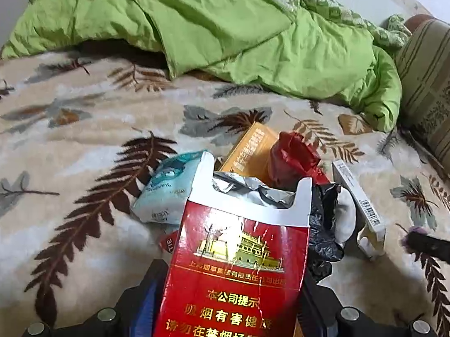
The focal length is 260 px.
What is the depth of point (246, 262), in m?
0.10
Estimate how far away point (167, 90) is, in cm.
39.3
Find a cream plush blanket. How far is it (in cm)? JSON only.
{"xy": [72, 154], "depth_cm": 22.8}
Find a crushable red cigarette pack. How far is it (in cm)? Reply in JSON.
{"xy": [229, 287], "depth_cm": 9.1}
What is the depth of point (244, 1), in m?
0.44
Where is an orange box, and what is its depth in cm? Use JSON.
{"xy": [250, 150], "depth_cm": 22.4}
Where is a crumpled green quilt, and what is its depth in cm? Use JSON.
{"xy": [213, 26], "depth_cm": 40.9}
